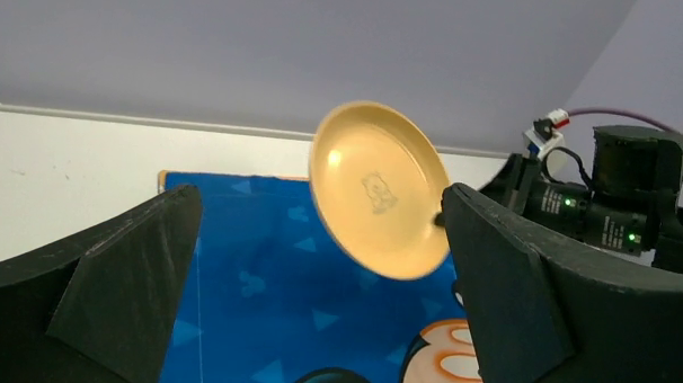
Projected onto the approach axis, the distance from the fingertips to the plate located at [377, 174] comes to 20 cm.
Laterally, the plate lies away from the gripper tips by 5 cm to the right.
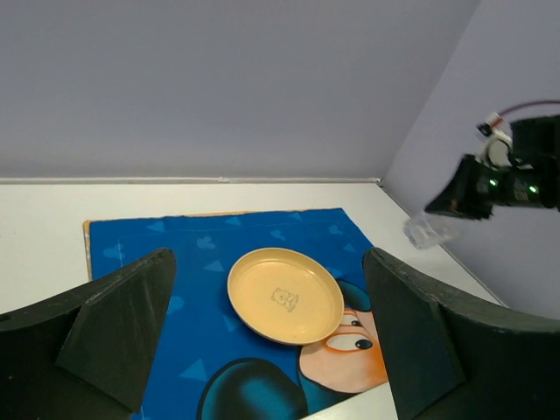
Projected onto the approach axis, the distance from the fingertips to the placemat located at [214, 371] comes to 4 cm.
Laterally, the placemat lies away from the gripper tips by 8 cm to the left.
